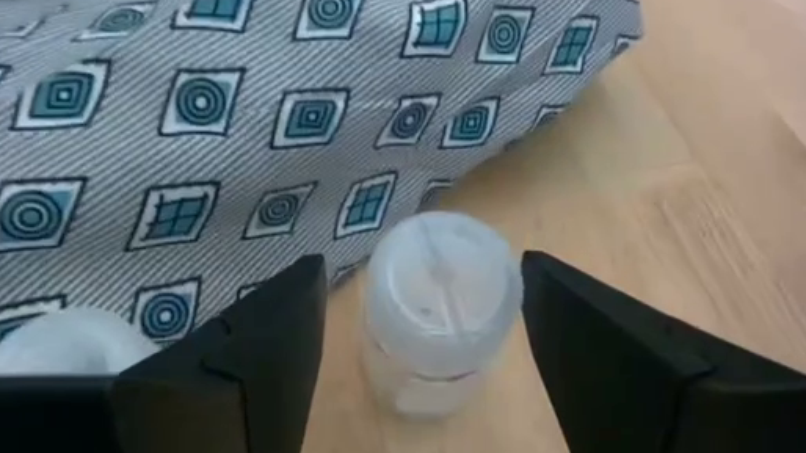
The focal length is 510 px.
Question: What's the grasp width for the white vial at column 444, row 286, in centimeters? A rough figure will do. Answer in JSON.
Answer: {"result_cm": 3}

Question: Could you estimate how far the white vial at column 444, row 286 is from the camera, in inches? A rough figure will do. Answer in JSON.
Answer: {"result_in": 4}

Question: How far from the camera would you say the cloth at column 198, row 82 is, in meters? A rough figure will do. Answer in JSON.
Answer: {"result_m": 0.13}

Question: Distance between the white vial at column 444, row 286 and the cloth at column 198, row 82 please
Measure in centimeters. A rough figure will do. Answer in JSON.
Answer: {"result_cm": 8}

